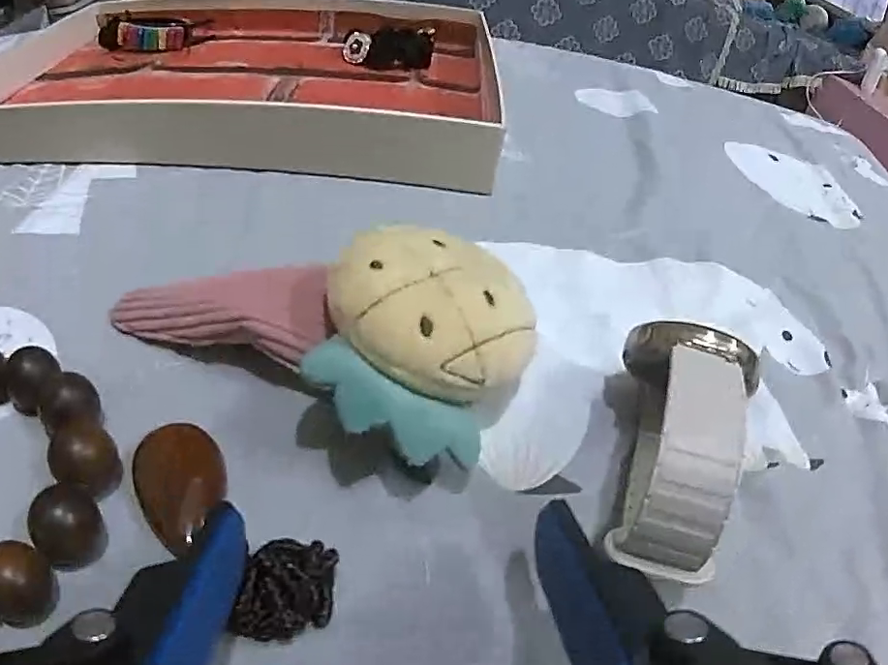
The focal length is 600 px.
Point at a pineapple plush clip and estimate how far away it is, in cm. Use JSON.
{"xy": [436, 323], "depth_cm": 14.7}
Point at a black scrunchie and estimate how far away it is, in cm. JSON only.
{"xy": [286, 589], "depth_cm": 11.6}
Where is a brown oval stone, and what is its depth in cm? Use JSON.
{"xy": [178, 463], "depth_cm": 14.3}
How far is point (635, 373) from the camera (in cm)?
17.1
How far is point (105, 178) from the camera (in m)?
0.26
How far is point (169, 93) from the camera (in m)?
0.33
